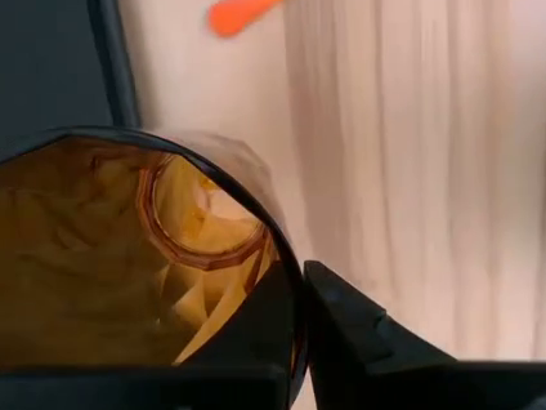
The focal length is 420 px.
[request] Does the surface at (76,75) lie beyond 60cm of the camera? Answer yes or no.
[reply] no
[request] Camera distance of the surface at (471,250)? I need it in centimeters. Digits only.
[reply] 26.1
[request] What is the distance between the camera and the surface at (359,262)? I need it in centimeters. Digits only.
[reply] 26.2
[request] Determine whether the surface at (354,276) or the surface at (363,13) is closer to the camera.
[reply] surface at (363,13)
